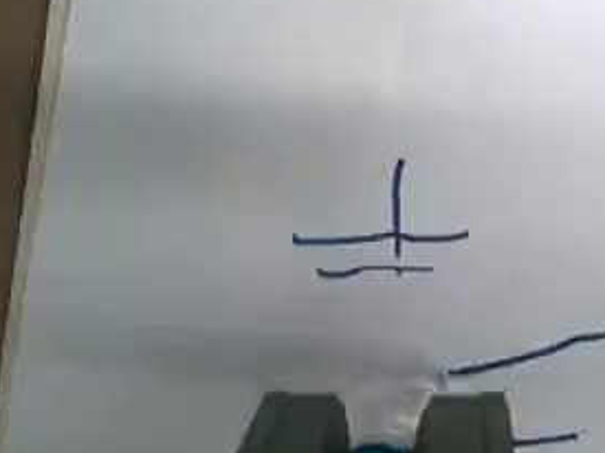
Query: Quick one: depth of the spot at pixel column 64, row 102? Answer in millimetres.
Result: The depth of the spot at pixel column 64, row 102 is 263 millimetres.
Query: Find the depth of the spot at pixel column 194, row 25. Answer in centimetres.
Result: From where the picture was taken, the spot at pixel column 194, row 25 is about 25.8 centimetres away.
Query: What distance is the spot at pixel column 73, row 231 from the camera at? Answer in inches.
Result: The camera sees the spot at pixel column 73, row 231 at a depth of 10.8 inches.
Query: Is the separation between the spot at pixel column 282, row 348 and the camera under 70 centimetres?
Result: yes
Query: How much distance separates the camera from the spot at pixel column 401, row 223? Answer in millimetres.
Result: Seen from the camera, the spot at pixel column 401, row 223 lies at a depth of 274 millimetres.
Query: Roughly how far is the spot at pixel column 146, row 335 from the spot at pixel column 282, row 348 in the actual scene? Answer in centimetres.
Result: Between the spot at pixel column 146, row 335 and the spot at pixel column 282, row 348, the distance is 4.3 centimetres.
